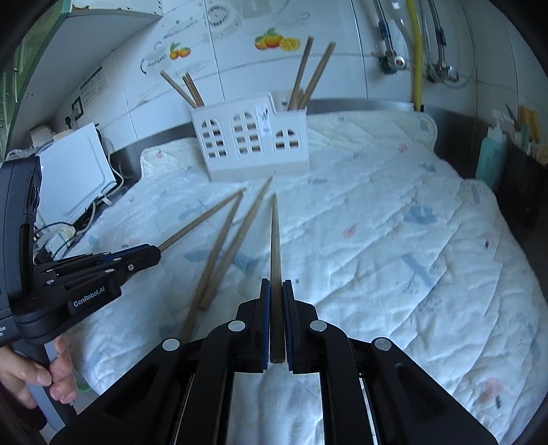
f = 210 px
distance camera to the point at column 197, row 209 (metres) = 0.303
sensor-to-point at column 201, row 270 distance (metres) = 0.202
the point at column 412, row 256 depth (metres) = 0.165
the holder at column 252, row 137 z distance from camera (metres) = 0.312
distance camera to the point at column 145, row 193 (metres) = 0.413
